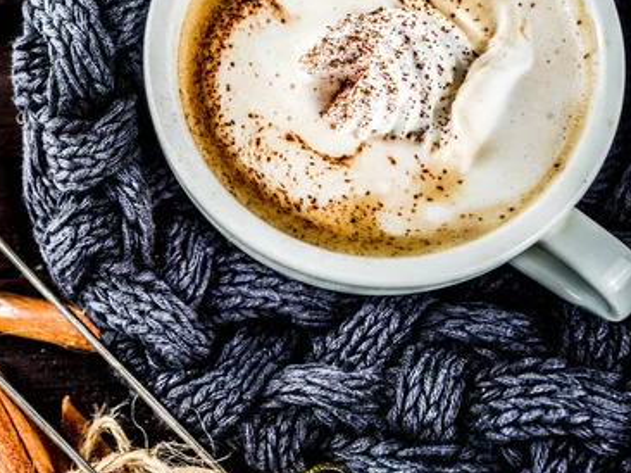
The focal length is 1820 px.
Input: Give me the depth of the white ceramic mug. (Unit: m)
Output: 0.433
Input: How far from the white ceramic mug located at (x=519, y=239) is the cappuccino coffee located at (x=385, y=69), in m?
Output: 0.052
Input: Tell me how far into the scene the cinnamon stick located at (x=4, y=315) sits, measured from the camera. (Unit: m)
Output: 0.484
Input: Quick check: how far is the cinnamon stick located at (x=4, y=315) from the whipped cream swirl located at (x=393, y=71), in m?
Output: 0.129
